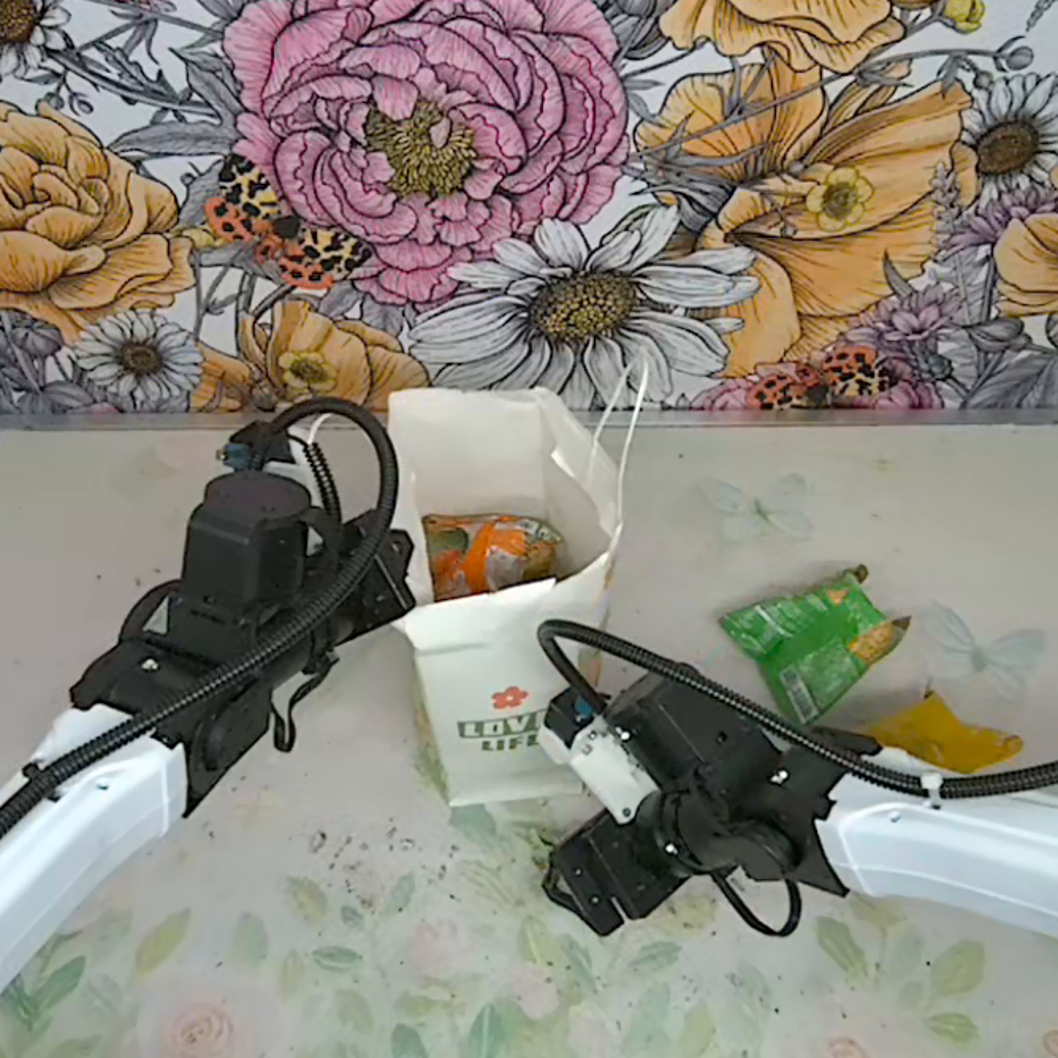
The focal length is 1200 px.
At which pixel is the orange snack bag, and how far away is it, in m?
(466, 555), 0.962 m
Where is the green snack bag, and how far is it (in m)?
(822, 645), 1.004 m
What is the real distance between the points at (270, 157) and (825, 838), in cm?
74.2
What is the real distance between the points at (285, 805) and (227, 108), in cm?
57.8
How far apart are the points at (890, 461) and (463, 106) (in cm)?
55.5
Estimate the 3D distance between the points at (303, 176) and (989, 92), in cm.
58.5
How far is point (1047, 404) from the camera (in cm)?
128.2
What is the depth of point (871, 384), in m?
1.255
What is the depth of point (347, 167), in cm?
105.3
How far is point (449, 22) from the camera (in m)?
0.960
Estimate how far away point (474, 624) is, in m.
0.776
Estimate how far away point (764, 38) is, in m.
0.968
